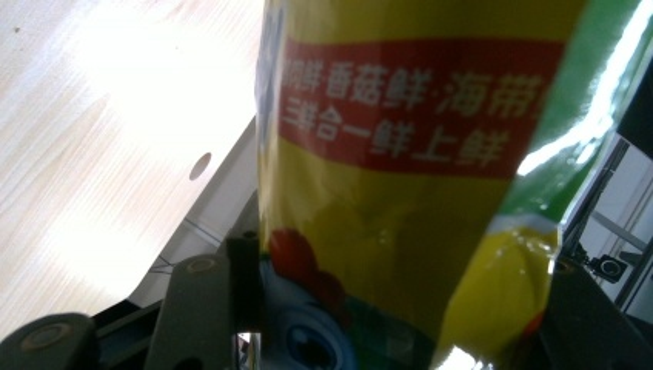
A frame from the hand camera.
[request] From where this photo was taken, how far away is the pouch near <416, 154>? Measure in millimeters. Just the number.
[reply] 52
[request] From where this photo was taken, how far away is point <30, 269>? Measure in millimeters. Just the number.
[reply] 273
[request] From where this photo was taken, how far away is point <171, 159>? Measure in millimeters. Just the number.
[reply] 404
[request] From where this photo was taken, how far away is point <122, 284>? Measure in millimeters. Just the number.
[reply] 501
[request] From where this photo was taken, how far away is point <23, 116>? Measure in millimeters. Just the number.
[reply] 189
